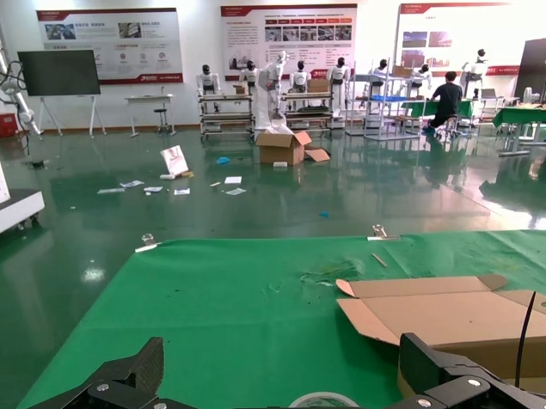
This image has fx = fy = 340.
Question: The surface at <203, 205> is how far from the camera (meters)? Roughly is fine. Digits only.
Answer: 3.11

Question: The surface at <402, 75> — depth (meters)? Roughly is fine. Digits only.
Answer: 5.15

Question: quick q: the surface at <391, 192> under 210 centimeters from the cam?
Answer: No

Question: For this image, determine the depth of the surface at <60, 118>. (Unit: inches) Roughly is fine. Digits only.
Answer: 234

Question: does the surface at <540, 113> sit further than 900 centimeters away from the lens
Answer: No

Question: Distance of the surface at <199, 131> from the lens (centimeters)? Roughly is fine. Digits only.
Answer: 611

